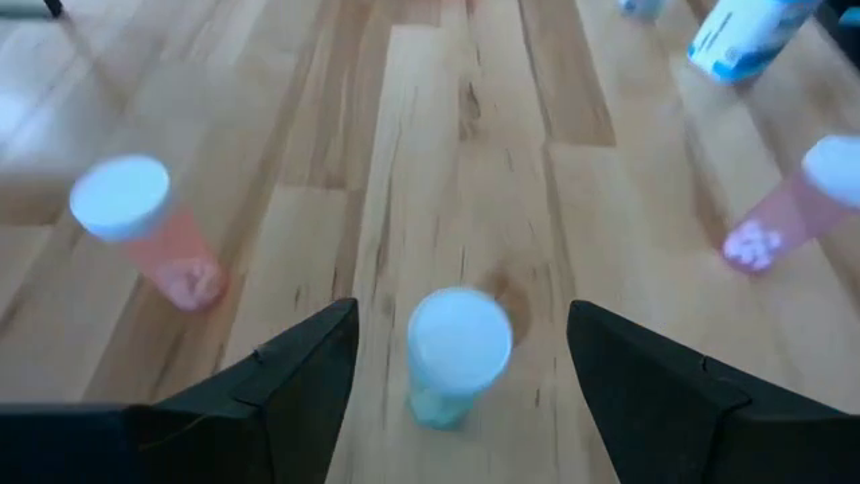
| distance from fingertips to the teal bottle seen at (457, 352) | 9 millimeters. |
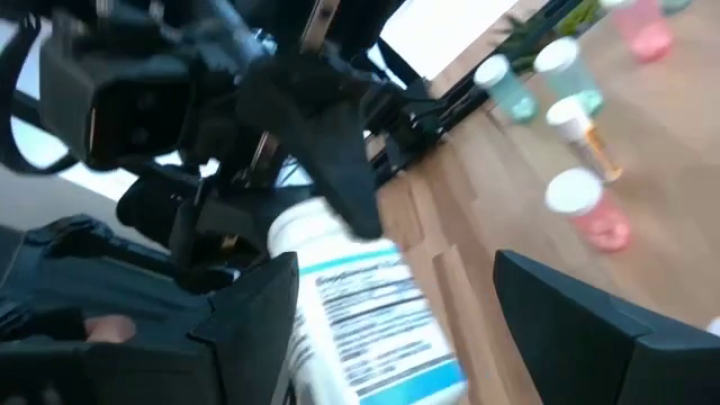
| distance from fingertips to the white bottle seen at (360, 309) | 24 millimeters. |
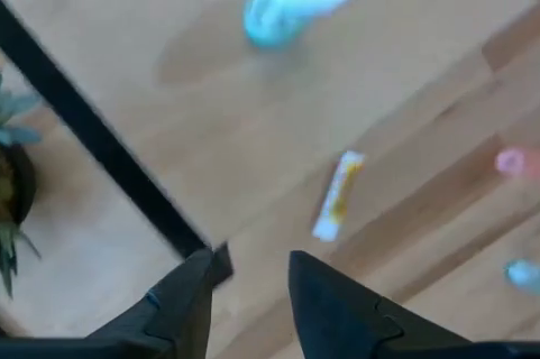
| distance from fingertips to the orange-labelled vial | 220 millimeters. |
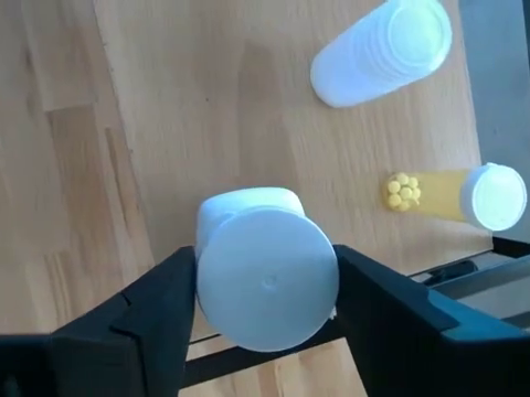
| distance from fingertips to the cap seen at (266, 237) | 17 millimeters. |
